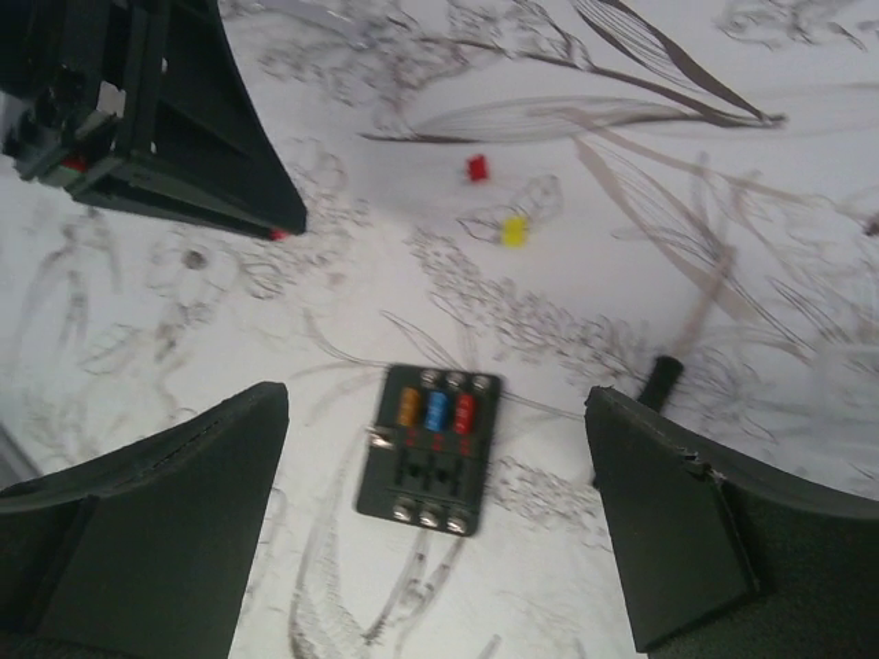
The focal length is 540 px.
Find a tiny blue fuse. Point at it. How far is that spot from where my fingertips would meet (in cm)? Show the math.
Where the fingertips would meet: pixel (423, 397), depth ≈ 14.9 cm
Tiny blue fuse: pixel (437, 404), depth ≈ 27.4 cm
Ahead = object depth − fingertip depth = 27.4 − 14.9 = 12.5 cm
Right of the fingertips ≈ 0.2 cm
Down from the fingertips ≈ 1.8 cm
Straight-line distance = √(ahead² + right² + down²) = √(12.5² + 0.2² + 1.8²) = 12.6 cm
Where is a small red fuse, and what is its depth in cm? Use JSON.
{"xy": [477, 165], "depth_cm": 35.6}
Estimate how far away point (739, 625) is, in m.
0.077
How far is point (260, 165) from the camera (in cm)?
22.1
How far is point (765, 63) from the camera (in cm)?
31.8
